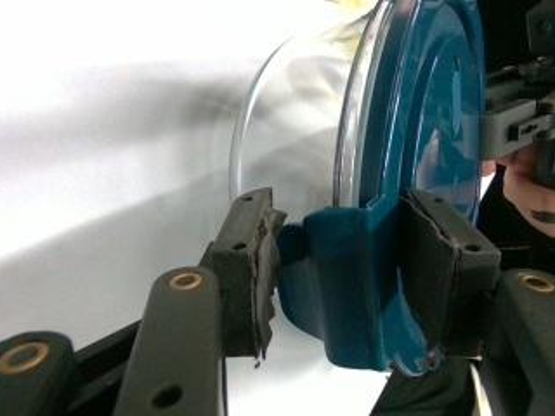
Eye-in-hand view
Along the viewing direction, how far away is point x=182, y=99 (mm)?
185 millimetres from the camera.

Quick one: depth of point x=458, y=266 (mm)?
Its depth is about 69 millimetres.

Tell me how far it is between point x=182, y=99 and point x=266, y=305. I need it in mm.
About 130 millimetres.

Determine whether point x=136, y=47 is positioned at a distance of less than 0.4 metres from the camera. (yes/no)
yes

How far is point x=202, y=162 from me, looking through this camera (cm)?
I'd say 17.8 centimetres.

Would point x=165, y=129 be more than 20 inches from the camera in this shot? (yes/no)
no

